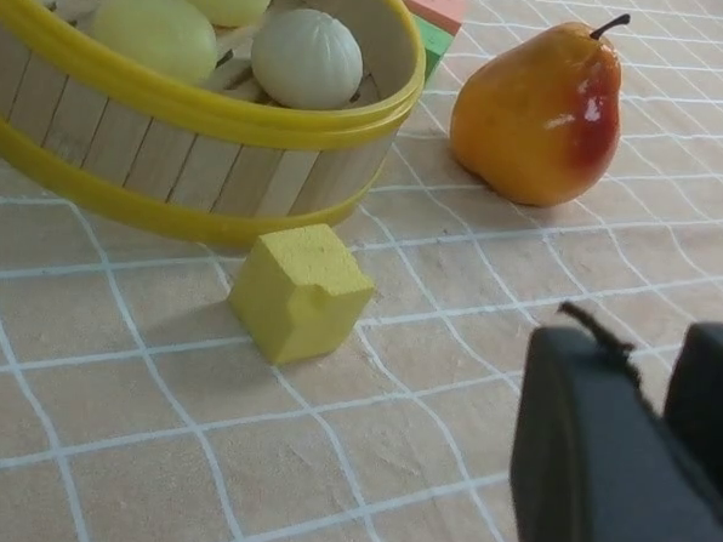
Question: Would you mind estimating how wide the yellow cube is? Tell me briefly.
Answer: 1.9 inches, roughly.

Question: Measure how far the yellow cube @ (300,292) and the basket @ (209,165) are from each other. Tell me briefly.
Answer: It's about 2.5 inches.

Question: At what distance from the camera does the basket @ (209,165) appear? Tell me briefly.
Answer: Approximately 16.5 inches.

